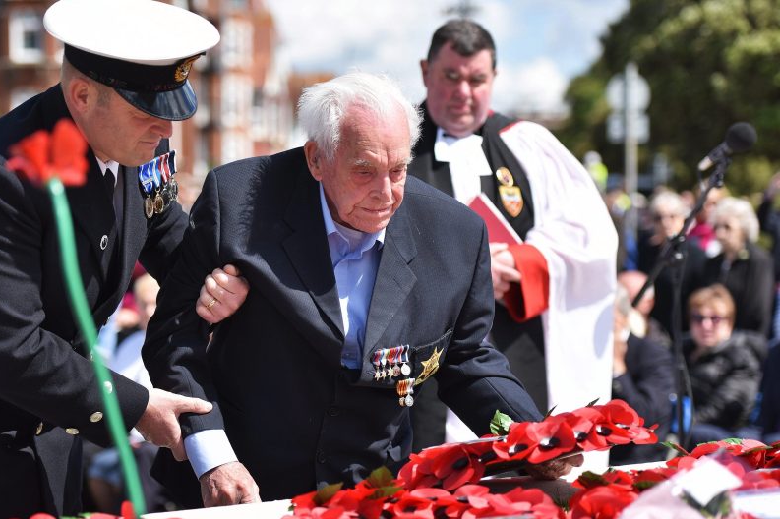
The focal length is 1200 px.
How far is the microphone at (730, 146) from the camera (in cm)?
485.9
